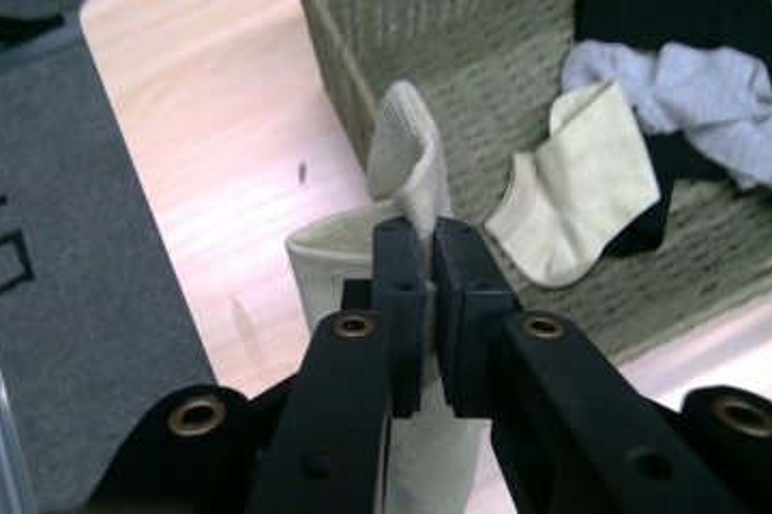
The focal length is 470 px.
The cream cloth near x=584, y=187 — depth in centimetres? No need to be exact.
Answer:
31
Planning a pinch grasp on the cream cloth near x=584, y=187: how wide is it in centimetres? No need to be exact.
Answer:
8
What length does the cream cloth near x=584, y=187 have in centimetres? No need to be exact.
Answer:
12
